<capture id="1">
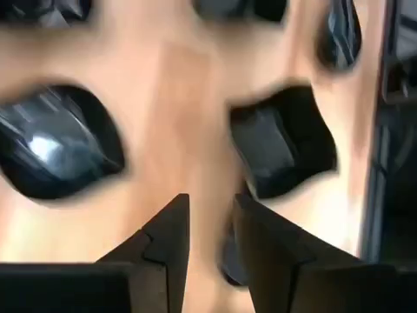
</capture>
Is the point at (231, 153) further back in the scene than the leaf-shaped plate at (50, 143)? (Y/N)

Y

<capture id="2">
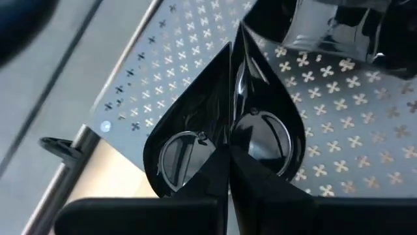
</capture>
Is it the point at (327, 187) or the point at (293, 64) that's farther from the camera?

The point at (293, 64) is further away.

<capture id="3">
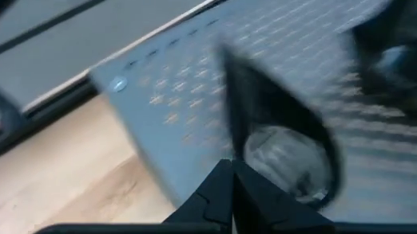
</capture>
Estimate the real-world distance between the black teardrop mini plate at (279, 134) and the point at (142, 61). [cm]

roughly 9.4 cm

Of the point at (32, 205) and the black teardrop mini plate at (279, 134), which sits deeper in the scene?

The point at (32, 205) is further.

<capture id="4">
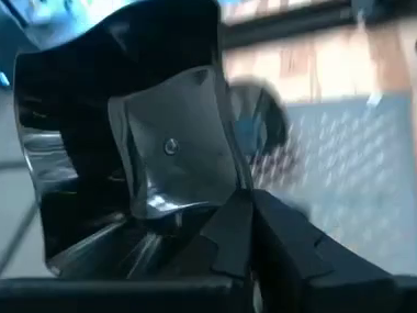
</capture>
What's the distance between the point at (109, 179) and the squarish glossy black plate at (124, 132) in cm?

Estimated: 2.4 cm.

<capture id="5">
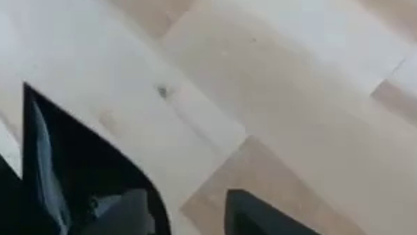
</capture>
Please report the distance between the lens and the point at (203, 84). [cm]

It's 21.9 cm away.

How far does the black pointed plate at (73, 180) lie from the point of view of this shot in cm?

Maybe 16.3 cm.

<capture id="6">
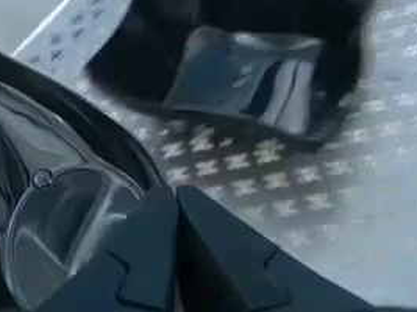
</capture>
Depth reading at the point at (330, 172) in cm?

Somewhere near 18.4 cm.

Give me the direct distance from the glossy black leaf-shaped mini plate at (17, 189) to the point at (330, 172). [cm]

They're about 10.6 cm apart.

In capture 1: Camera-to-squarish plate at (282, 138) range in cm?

About 24.4 cm.

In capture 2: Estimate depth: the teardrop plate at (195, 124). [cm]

It's 12.2 cm away.

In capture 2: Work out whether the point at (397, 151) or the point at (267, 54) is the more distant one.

The point at (267, 54) is the farther one.

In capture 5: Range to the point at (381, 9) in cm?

Approximately 20.4 cm.

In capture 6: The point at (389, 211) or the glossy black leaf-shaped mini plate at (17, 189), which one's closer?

Going with the glossy black leaf-shaped mini plate at (17, 189).

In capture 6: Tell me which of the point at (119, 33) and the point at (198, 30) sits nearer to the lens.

The point at (119, 33) is in front.

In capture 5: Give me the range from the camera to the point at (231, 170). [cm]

Somewhere near 20.0 cm.

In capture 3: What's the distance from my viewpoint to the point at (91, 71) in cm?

It's roughly 15.9 cm from the lens.

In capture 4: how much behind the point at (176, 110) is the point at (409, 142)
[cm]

About 7.2 cm.

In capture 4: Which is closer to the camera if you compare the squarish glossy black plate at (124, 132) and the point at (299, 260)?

That's the point at (299, 260).

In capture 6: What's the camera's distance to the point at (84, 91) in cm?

Approximately 21.4 cm.

